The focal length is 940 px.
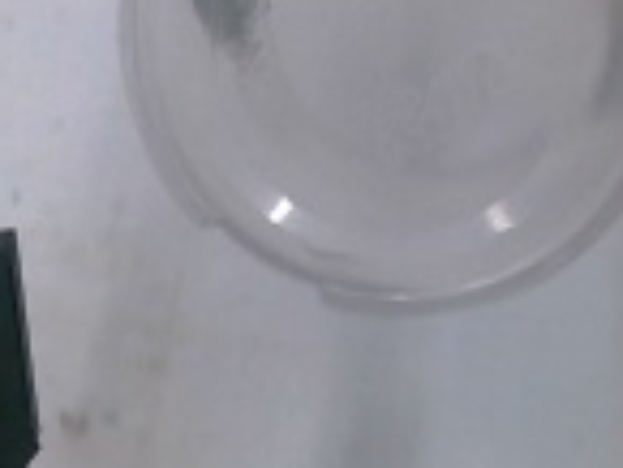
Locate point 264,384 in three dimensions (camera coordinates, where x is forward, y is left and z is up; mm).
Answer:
(263, 13, -43)

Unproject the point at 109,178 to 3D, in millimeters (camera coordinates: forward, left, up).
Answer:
(307, 65, 18)

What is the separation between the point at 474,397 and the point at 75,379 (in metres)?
0.112

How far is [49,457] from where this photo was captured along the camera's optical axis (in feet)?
0.813

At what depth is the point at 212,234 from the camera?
0.294 meters

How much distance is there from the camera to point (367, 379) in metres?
0.264

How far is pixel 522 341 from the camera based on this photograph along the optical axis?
0.273 metres

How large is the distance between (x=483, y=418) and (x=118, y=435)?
100mm

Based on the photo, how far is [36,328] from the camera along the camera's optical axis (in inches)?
10.72

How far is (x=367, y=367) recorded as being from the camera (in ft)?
0.875

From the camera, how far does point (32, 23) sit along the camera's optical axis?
350mm

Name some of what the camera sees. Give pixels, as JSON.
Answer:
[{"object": "cup", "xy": [406, 19]}]

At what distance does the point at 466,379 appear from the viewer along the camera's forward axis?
10.42 inches
